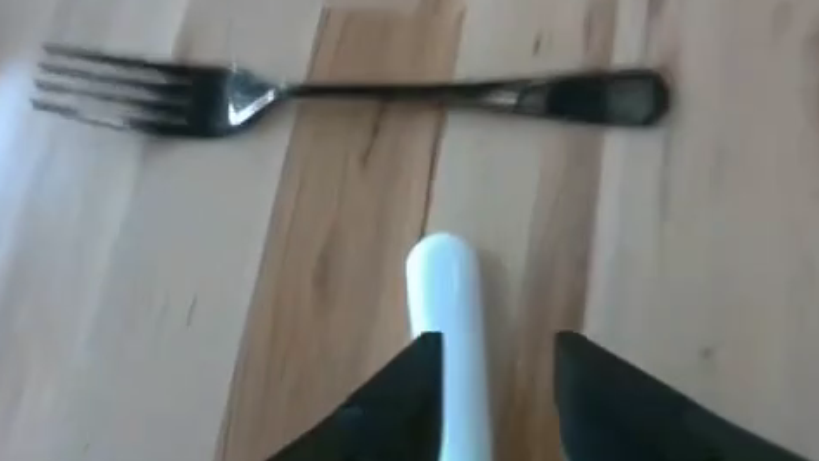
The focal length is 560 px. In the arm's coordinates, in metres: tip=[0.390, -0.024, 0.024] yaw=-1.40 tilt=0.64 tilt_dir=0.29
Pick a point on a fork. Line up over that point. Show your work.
Fork: pixel (127, 92)
Where the gripper would land: (504, 375)
Offset right in the image ≈ -0.112 m
Offset up in the image ≈ 0.084 m
Image right, in the arm's axes = (cos(yaw), sin(yaw)) = (cos(-1.40), sin(-1.40)) = (0.170, -0.985)
Image up, in the arm's axes = (-sin(yaw), cos(yaw)) = (0.985, 0.170)
Move = offset right · image right + offset up · image up = -0.112 · (0.170, -0.985) + 0.084 · (0.985, 0.170) = (0.064, 0.125) m
Target = tip + move = (0.390, -0.024) + (0.064, 0.125) = (0.454, 0.101) m
Length of the move = √(0.064² + 0.125²) = 0.140 m
Lined up to begin with (within 0.02 m)? 0.140 ≥ 0.02, so no
